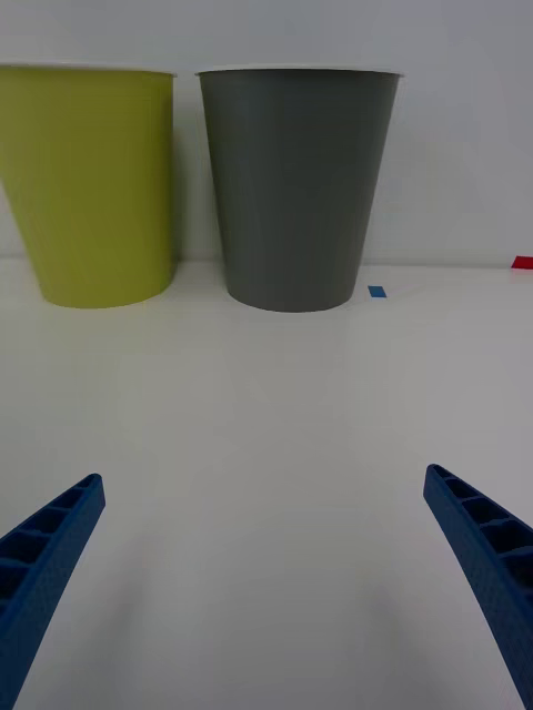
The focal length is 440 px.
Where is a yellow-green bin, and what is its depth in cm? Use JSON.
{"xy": [88, 179], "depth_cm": 41.1}
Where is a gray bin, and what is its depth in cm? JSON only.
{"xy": [294, 179], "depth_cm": 40.1}
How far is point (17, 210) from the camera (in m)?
0.440
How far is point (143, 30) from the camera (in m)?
0.484
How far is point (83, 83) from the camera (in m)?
0.364
